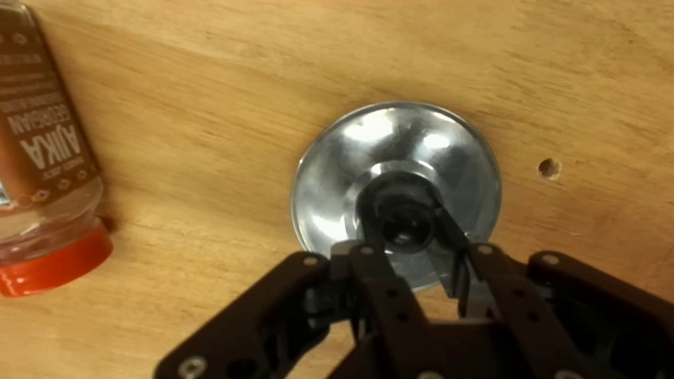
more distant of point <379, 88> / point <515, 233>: point <515, 233>
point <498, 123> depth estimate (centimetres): 17
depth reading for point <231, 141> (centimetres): 17
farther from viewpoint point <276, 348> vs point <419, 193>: point <419, 193>
